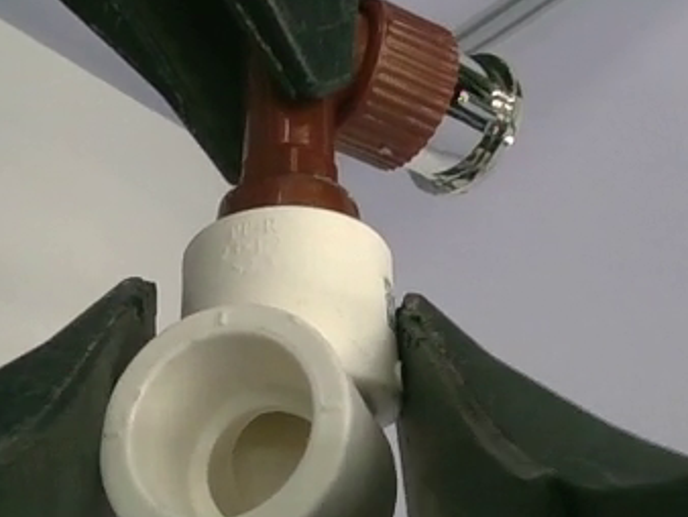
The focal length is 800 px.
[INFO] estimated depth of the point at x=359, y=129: 6.9 in
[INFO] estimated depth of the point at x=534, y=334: 29.5 in
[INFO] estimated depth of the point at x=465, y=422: 3.5 in
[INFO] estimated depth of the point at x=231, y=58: 7.0 in
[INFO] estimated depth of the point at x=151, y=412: 4.3 in
